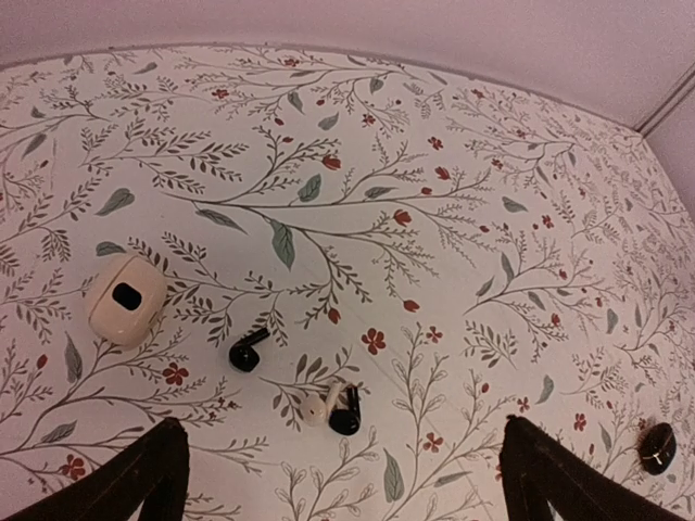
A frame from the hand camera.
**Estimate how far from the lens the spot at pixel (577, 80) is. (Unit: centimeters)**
From where the picture was taken, the spot at pixel (577, 80) is about 49.0 cm away.

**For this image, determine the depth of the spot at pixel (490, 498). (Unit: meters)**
Relative to the camera, the spot at pixel (490, 498) sits at a depth of 0.204 m.

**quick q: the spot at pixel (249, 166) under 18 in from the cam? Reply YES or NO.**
YES

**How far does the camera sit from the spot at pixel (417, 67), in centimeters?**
In camera coordinates, the spot at pixel (417, 67) has a depth of 41.3 cm.

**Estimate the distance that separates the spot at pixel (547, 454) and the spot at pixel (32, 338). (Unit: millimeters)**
The distance of the spot at pixel (547, 454) from the spot at pixel (32, 338) is about 271 mm.

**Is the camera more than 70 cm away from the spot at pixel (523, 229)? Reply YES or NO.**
NO

